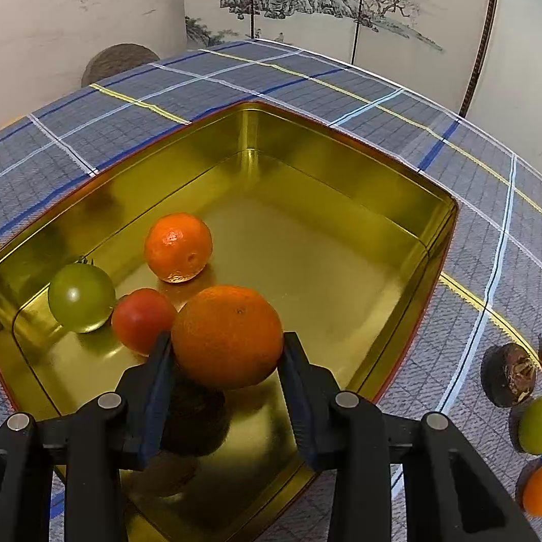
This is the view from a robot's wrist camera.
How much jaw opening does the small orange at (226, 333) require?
Around 1.5 inches across.
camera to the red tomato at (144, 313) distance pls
Its depth is about 5.4 inches.
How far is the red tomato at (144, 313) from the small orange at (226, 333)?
They're about 2.1 inches apart.
